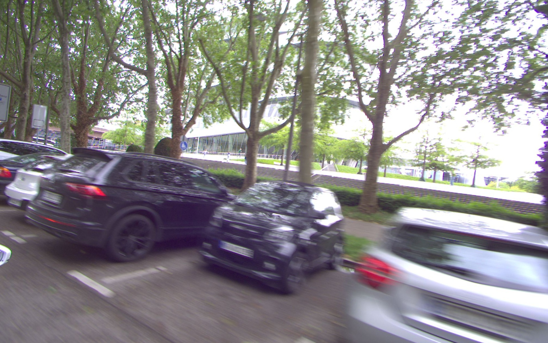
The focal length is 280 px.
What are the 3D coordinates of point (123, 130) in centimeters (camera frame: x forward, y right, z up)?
(6132, -3310, 1025)

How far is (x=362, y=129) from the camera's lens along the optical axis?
37624mm

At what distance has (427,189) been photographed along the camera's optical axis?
23.2 m

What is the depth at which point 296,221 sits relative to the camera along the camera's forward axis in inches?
155

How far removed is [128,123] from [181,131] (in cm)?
4878

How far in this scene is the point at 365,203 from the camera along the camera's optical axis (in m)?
13.4

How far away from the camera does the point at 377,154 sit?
13.1m

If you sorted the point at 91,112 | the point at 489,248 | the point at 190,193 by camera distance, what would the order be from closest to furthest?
the point at 489,248 → the point at 190,193 → the point at 91,112

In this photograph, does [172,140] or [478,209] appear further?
[172,140]

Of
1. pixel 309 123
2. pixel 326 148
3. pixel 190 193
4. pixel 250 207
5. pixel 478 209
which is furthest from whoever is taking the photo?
pixel 326 148

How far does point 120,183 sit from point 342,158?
1444 inches

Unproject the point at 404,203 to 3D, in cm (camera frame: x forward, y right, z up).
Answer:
(1388, 634, -114)

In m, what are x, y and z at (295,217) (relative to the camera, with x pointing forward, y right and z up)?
(4.20, 0.31, -0.56)

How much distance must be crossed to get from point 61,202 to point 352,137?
34.1 meters

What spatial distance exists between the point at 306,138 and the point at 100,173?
4855mm

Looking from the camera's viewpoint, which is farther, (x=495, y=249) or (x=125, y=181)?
(x=125, y=181)

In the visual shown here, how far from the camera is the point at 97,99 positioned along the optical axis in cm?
2838

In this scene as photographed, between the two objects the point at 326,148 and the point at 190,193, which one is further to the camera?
the point at 326,148

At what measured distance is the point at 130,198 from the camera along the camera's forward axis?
4.16 meters

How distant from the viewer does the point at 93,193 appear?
12.6ft

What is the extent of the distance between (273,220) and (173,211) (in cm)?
186

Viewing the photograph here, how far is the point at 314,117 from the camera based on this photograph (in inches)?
294

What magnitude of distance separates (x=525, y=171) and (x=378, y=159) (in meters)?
75.6
